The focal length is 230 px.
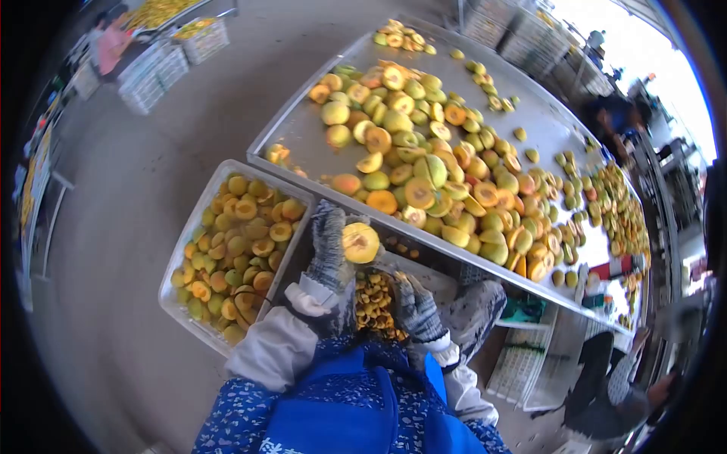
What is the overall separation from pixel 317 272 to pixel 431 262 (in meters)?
0.653

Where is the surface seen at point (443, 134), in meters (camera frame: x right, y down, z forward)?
(0.213, -0.234, 0.599)

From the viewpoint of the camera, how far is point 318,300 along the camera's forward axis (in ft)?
1.053

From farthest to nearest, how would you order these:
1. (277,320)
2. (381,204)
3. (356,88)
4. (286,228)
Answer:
(286,228), (356,88), (381,204), (277,320)

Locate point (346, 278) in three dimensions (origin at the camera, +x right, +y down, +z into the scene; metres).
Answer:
(-0.033, 0.095, 0.357)

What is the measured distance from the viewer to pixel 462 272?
35.94 inches

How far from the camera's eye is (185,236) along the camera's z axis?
574 millimetres

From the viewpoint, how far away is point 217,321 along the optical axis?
57.0 centimetres

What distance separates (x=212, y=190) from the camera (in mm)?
639

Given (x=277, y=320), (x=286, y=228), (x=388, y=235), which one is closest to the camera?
(x=277, y=320)

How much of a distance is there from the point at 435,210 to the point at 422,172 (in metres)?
0.085

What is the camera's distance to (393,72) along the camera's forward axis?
0.555m

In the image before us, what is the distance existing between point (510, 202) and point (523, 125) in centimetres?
45.5

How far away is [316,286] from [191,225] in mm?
571

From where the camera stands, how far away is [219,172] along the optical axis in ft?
2.120

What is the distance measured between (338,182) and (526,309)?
0.744 meters

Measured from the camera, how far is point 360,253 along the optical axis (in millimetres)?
368

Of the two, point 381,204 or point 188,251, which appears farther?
point 188,251

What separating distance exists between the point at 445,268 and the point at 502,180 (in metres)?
0.439

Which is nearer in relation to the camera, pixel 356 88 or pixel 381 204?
pixel 381 204

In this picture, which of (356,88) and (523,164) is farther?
(523,164)

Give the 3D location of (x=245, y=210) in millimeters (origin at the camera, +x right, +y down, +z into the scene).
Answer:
(-352, -22, 611)

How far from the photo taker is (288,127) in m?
0.555
